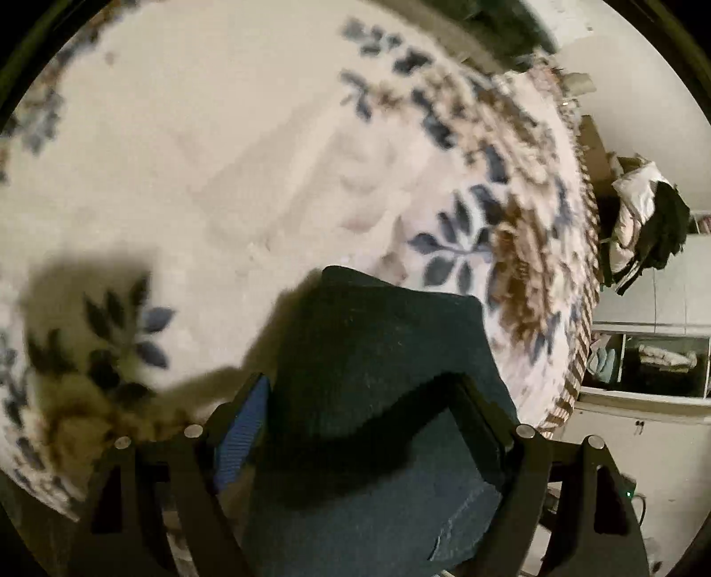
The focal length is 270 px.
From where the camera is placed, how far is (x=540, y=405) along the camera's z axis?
28.7 centimetres

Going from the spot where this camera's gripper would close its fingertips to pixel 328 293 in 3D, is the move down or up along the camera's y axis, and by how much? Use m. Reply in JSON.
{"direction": "up", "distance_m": 0.038}

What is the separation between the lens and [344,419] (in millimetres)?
104

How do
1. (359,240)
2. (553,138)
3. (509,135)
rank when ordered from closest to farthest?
1. (359,240)
2. (509,135)
3. (553,138)

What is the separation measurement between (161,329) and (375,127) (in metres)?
0.158

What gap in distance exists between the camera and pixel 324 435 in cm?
10.1

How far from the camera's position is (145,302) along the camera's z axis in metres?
0.094

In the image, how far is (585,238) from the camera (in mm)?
380

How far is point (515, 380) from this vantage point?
0.785 feet

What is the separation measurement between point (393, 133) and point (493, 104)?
0.596ft

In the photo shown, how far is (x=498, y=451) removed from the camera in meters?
0.067

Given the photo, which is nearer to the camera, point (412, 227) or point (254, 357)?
point (254, 357)

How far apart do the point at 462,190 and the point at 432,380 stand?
0.141 meters

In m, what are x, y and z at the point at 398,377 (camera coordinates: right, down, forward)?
(0.018, 0.034, 0.114)

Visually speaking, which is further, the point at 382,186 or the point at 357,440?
the point at 382,186

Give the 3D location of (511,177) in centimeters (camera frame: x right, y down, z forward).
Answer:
(15.4, -12.3, 22.0)

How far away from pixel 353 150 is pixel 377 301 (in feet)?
0.275

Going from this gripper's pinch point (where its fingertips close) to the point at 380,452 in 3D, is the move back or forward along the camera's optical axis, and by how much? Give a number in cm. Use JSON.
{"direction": "back", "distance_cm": 2.9}

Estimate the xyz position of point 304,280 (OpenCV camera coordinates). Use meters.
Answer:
(-0.026, -0.010, 0.133)

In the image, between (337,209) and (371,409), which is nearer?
(371,409)

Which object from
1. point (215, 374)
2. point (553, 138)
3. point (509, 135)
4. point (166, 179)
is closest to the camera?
point (166, 179)

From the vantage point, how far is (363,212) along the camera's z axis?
14.4cm

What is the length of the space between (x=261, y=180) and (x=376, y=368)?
0.325 feet

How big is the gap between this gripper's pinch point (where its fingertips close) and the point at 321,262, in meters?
0.057

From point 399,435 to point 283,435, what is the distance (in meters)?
0.050

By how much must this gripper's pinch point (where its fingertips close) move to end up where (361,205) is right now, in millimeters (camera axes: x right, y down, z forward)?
(2, -87, 12)

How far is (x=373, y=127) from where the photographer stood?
0.449 feet
